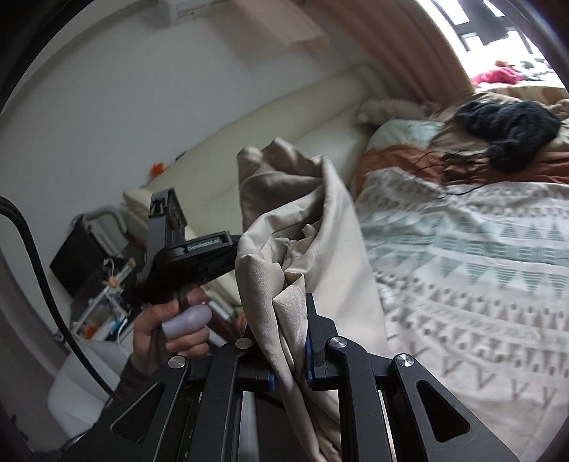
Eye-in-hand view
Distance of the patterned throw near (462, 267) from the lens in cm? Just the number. 40.3
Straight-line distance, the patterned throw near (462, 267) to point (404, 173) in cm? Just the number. 50.0
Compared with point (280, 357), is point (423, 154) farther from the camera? yep
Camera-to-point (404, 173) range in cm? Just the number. 76.4
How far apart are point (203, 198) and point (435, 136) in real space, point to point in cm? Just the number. 109.0
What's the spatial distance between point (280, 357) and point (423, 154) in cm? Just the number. 99.1
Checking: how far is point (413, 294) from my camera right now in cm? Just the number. 44.2
